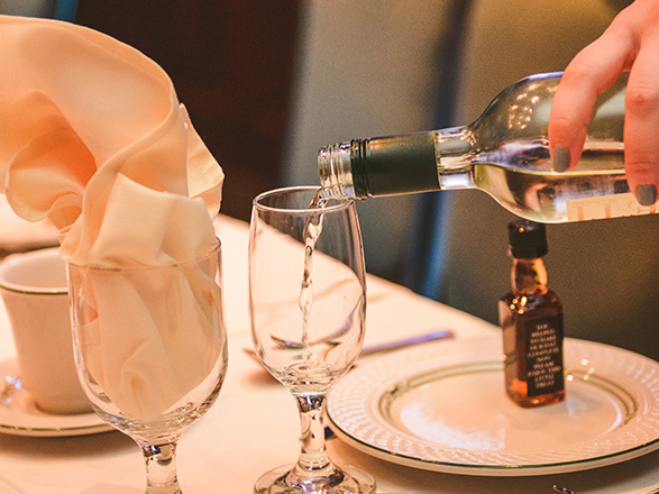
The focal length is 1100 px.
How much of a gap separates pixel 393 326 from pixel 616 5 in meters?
0.50

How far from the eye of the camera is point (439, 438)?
80 cm

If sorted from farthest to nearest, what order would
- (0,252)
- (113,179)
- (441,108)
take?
(441,108)
(0,252)
(113,179)

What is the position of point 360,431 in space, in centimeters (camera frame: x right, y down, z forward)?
(2, 13, 79)

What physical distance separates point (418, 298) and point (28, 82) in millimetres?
591

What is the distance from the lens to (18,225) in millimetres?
1300

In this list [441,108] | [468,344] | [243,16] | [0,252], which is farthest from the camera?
[243,16]

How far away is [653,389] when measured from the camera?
2.78 ft

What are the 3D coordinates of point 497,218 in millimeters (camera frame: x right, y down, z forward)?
(214, -37, 1397)

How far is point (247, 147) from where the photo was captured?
4.19 metres

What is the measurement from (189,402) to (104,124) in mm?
175

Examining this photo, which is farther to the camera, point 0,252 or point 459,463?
point 0,252

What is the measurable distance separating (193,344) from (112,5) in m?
4.20

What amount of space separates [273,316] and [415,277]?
90 centimetres

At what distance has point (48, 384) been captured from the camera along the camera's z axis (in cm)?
83

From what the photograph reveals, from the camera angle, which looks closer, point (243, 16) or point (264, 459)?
point (264, 459)

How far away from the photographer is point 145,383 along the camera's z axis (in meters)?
0.65

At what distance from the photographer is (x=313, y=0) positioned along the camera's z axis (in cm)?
182

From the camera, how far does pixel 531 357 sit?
33.2 inches

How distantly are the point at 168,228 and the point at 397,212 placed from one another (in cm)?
99

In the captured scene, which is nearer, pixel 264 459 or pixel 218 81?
pixel 264 459

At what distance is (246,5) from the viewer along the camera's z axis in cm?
403

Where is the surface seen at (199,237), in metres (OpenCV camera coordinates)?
(-0.08, -0.01, 0.64)
